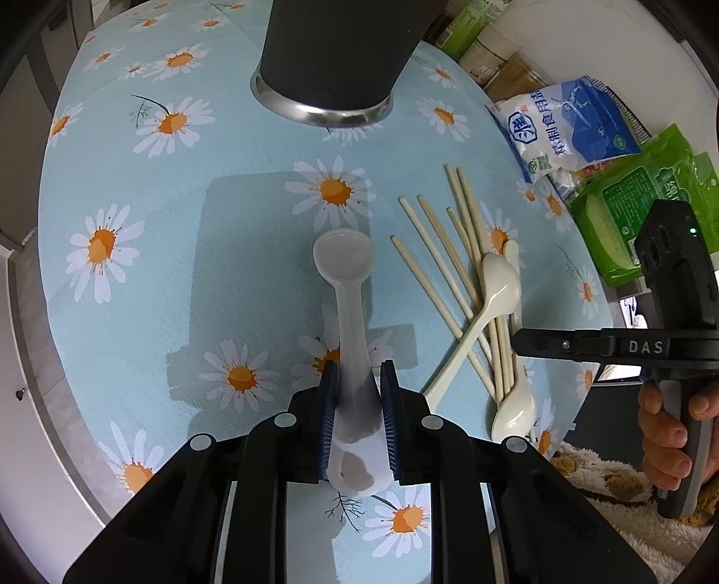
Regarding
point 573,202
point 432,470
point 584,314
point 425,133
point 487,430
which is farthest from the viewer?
point 573,202

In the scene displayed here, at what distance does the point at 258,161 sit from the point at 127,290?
4.19 inches

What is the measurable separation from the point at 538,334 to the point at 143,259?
239mm

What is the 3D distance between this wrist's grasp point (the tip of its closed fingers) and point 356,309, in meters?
0.030

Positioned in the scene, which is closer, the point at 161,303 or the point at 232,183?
the point at 161,303

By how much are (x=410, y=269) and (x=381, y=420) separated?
3.51 inches

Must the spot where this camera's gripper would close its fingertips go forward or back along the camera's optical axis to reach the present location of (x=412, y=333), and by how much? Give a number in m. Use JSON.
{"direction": "forward", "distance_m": 0.024}

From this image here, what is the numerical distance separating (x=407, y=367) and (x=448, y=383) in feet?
0.092

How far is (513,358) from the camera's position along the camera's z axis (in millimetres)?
171

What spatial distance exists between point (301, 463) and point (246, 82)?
24.6cm

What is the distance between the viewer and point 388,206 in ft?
0.549

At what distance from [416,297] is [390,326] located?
0.024 m

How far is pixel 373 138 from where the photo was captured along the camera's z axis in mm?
177

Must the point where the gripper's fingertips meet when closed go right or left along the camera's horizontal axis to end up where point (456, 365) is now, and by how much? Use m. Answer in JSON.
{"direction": "right", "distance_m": 0.057}

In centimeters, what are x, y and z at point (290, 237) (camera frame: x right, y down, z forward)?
(-3.8, -3.4, 14.3)

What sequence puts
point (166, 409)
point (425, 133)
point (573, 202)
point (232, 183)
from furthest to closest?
point (573, 202) > point (425, 133) > point (232, 183) > point (166, 409)

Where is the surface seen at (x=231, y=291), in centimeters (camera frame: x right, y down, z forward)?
(-6.5, -0.5, 12.8)

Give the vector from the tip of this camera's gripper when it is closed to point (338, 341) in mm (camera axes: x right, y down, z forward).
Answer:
(-11, -14, 10)

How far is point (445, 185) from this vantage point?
0.618 ft

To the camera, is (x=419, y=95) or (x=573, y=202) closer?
(x=419, y=95)

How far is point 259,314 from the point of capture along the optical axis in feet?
0.427

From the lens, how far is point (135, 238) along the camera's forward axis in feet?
0.371

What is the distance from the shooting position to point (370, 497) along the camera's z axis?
127 millimetres

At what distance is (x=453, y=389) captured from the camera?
0.512 feet

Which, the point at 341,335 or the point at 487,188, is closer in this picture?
the point at 341,335

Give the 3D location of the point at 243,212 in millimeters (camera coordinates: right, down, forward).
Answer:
(-64, -48, 137)

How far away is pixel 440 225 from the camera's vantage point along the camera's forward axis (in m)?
0.177
